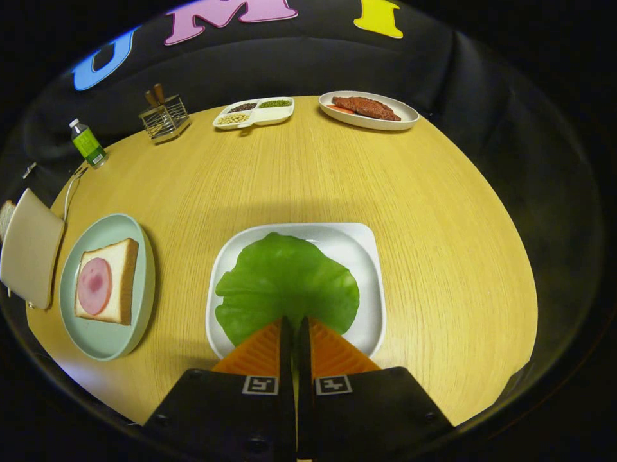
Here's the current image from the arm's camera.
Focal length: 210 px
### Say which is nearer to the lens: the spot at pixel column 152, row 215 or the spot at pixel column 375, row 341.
The closer one is the spot at pixel column 375, row 341.

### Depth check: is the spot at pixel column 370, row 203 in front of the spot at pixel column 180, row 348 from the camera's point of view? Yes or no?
no

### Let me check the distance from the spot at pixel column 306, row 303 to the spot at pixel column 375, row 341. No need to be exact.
I get 62 millimeters.

